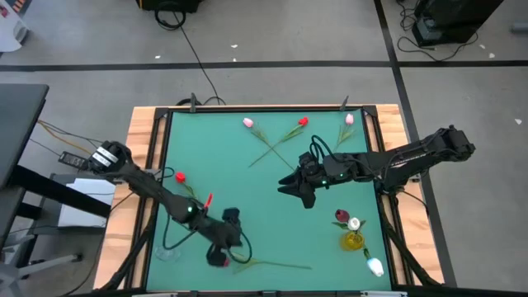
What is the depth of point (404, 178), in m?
0.879
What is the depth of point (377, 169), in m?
0.698
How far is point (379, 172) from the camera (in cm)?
70.7
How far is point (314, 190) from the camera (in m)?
0.759
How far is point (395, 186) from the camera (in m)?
0.901
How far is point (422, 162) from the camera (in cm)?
79.4
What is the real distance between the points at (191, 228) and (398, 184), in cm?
67.9
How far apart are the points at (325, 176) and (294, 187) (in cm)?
9.2
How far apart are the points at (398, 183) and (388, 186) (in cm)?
3.2
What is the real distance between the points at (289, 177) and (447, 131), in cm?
45.2
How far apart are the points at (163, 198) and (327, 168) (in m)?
0.454
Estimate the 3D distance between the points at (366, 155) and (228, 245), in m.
0.493
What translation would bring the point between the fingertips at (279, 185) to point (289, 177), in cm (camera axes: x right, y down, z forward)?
3.1, -2.2, 0.8
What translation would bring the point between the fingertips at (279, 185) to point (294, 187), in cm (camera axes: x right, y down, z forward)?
4.2, 0.1, -4.3
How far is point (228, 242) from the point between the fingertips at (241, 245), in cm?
7.8
